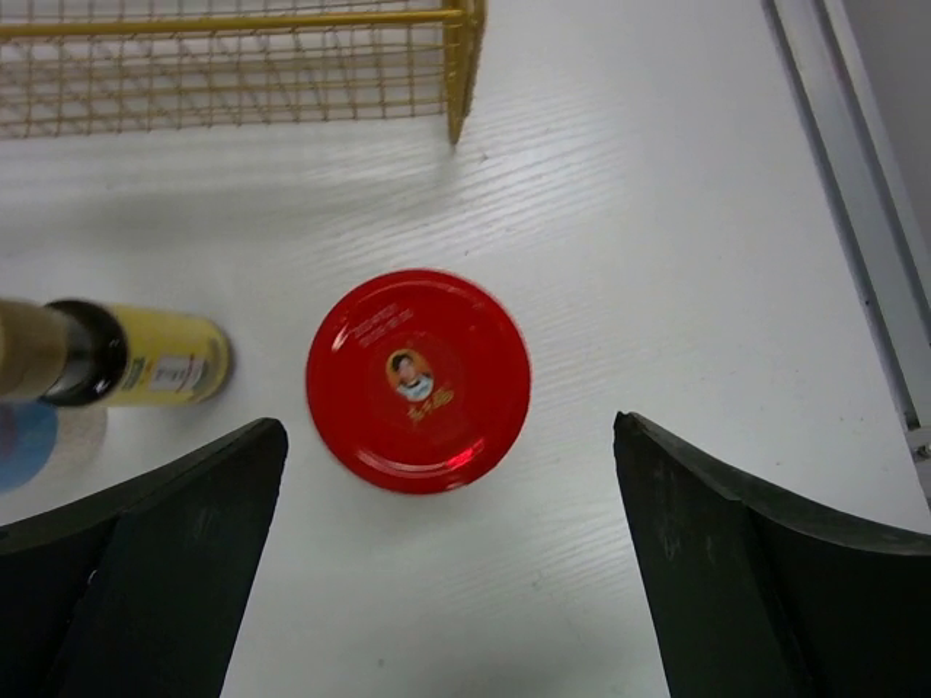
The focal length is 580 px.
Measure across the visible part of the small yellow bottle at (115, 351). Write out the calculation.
Real span: about 3.4 cm
Opposite edges: (115, 306), (115, 404)
Span in pixels = 404 - 306 = 98 px
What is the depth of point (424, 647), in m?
0.29
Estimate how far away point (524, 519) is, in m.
0.30
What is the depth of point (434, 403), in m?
0.17
